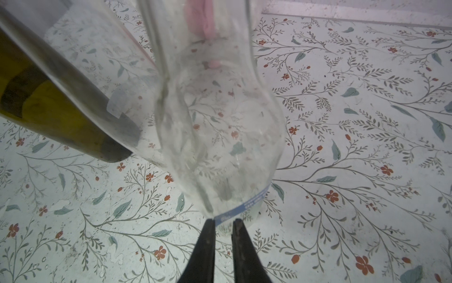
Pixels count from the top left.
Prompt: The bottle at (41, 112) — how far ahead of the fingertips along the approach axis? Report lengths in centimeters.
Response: I'd say 10.6 cm.

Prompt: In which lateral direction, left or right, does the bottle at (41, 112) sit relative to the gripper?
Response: From what I can see, left.

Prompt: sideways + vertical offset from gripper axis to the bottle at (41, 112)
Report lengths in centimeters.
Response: Go 20.6 cm left and 3.3 cm up.

